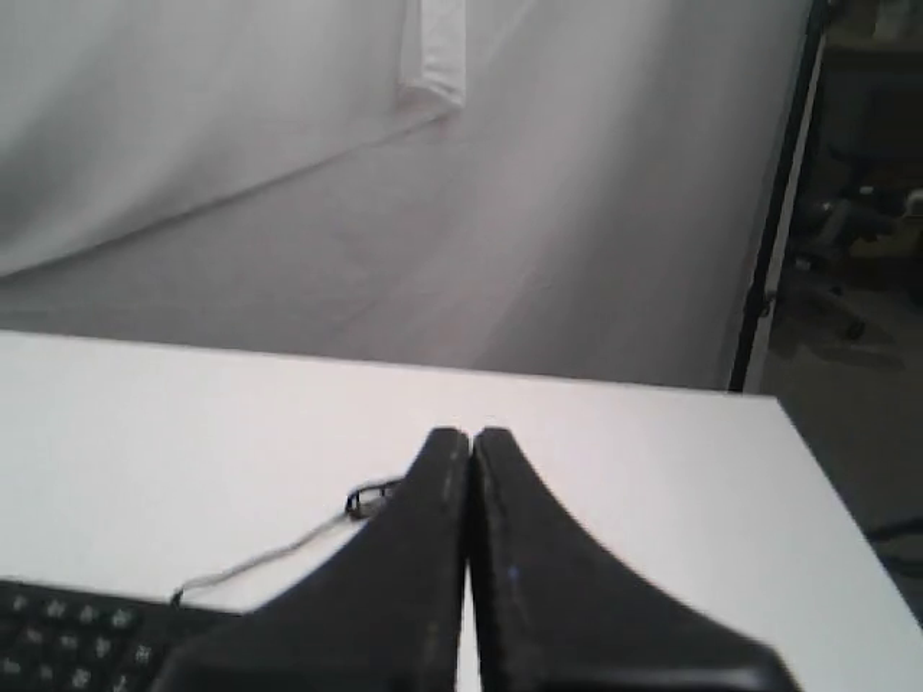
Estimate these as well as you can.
**What direction, left or right, puts the gripper in line with the keyboard at <65, 640>?**
Left, judging by the image.

**From the gripper's perspective, how far above or below its aim is the keyboard at <65, 640>? Round it.**
A correction of 23 cm down.

**How much reach is still needed along the approach axis to get level with the keyboard at <65, 640>? Round it.**
I'd say 21 cm.

